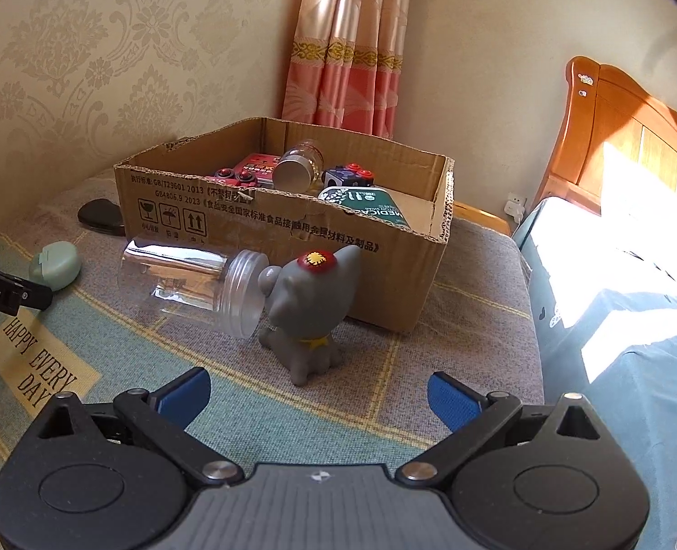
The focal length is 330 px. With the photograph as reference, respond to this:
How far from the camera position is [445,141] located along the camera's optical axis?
131.4cm

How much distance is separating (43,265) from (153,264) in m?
0.122

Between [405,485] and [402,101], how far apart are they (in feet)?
4.788

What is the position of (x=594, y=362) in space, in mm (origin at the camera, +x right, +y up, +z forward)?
(530, -167, 530)

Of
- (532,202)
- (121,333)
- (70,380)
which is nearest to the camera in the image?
(70,380)

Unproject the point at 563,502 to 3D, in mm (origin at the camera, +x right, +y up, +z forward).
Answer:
(41, -39, 39)

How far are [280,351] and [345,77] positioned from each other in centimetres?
86.8

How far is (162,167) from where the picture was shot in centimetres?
27.4

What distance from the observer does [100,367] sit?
166mm

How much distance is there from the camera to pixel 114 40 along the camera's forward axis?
311 mm

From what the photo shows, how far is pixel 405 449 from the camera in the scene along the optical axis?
0.537 feet

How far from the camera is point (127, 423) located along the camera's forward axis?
67 millimetres

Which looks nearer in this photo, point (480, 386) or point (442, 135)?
point (480, 386)

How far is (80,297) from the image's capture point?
20.6cm

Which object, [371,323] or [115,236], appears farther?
[115,236]

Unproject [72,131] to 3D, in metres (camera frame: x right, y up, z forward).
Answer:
(-0.353, 0.203, 0.321)

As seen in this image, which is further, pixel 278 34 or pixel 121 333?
pixel 278 34

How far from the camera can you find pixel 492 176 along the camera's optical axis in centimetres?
133.5

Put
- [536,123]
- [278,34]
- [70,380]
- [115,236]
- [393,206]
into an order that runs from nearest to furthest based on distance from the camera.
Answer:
[70,380] → [393,206] → [115,236] → [278,34] → [536,123]

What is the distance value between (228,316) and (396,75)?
121.6cm

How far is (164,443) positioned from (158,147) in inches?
11.09

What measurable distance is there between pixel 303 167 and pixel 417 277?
0.605ft

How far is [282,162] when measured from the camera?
322mm
